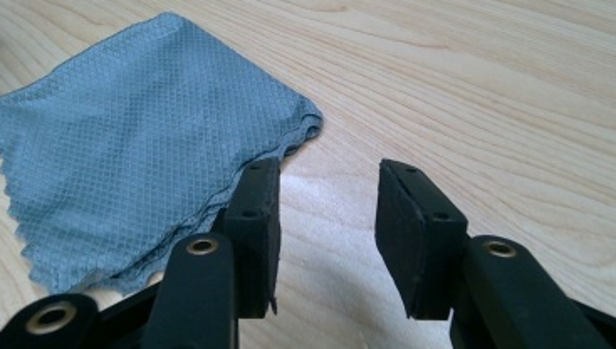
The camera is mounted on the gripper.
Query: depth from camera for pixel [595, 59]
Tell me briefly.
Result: The camera is 18.6 cm from pixel [595, 59].
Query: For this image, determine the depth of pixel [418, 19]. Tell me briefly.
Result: Estimated at 21.0 cm.
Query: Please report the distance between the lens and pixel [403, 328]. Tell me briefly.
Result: The depth is 12.0 cm.
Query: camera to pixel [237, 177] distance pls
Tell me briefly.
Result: I'd say 15.2 cm.
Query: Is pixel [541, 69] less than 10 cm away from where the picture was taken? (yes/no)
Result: No
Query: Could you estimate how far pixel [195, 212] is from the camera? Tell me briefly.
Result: It's about 14.4 cm away.
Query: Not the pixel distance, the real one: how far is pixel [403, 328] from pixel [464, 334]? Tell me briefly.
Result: Estimated: 5.7 cm.
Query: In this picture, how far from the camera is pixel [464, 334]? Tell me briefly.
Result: 6.8 cm.
